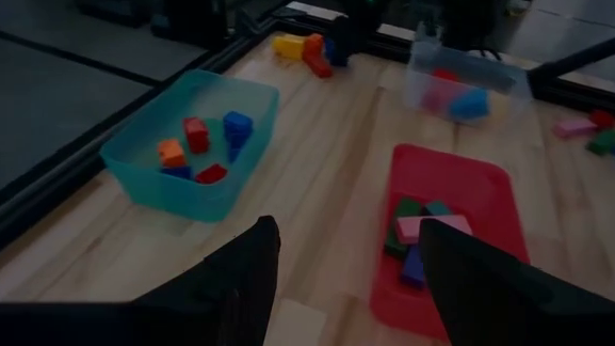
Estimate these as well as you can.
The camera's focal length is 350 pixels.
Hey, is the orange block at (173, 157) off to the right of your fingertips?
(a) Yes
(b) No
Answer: (b)
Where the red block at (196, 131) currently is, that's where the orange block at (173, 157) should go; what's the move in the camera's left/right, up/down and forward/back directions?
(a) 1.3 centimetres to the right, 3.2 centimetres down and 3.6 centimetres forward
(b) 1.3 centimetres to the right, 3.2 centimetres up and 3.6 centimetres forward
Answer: (b)
